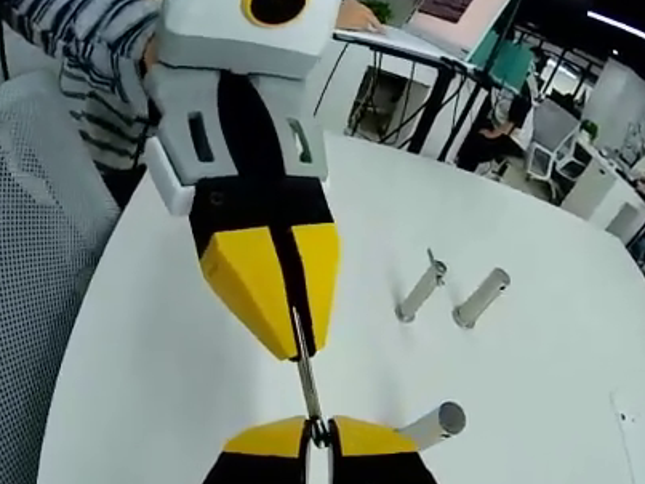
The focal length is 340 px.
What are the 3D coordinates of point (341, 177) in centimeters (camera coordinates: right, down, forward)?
(2.5, -8.3, 42.5)

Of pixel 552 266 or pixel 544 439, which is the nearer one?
pixel 544 439

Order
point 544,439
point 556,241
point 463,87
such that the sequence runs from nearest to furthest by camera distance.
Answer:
point 544,439 < point 556,241 < point 463,87

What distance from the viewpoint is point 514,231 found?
47.7cm

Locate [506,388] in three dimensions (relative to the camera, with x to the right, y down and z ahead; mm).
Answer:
(172, 130, 256)

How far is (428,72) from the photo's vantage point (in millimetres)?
1767

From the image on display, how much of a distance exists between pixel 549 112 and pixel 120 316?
2.84 m

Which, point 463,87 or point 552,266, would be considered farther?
point 463,87

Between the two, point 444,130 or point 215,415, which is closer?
point 215,415

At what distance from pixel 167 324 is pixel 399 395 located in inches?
6.95

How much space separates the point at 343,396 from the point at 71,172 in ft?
0.91

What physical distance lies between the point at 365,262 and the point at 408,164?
26.2 centimetres

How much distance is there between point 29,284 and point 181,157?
0.581ft

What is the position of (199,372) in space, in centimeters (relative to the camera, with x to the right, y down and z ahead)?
(-8.0, 8.4, 19.7)

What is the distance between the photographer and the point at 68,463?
0.12 metres

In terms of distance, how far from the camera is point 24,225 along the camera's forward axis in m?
0.17

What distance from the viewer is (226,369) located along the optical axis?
8.09 inches

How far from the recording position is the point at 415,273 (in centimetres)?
33.1

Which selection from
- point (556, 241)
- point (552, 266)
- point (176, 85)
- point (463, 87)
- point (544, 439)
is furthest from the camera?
point (463, 87)

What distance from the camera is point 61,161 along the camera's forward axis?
0.20 meters

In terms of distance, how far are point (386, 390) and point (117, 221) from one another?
0.28 m

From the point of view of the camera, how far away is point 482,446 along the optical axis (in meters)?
0.21

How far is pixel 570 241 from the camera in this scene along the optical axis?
1.813ft
